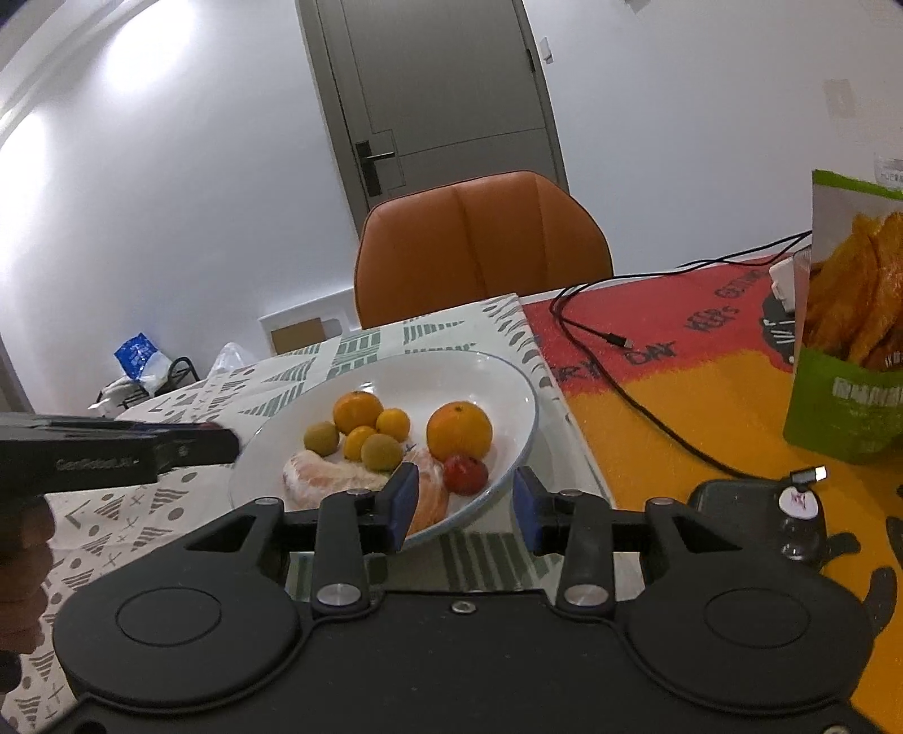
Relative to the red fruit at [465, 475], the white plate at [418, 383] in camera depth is farther.
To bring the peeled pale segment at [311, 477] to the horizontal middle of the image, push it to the right.
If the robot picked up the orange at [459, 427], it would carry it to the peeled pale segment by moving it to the left in the frame.
